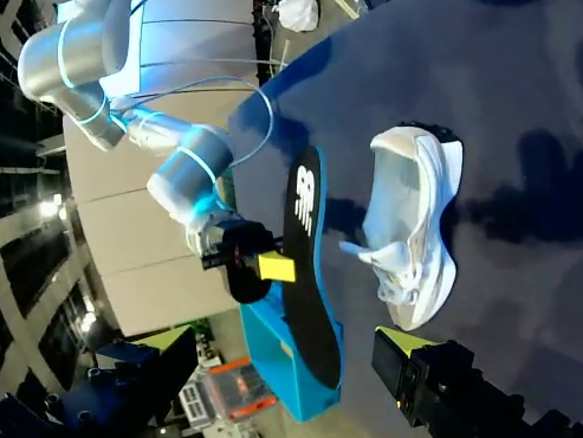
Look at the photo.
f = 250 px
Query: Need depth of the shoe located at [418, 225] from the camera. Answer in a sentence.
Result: Looking through the camera, the shoe located at [418, 225] is about 9.2 in away.
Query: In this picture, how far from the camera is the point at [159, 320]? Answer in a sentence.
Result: In camera coordinates, the point at [159, 320] has a depth of 92.0 in.
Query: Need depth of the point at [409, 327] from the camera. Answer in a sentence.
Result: Relative to the camera, the point at [409, 327] sits at a depth of 12.2 in.
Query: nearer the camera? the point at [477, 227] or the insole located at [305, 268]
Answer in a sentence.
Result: Between the point at [477, 227] and the insole located at [305, 268], the one that comes first in depth is the insole located at [305, 268].
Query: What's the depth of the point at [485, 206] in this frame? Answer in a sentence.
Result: The camera sees the point at [485, 206] at a depth of 9.6 in.
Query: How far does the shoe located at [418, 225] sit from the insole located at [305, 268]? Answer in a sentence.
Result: Taking depth into account, the insole located at [305, 268] and the shoe located at [418, 225] are 4.9 in apart.
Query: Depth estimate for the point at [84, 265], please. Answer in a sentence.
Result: Measured from the camera, the point at [84, 265] is 197.9 in away.
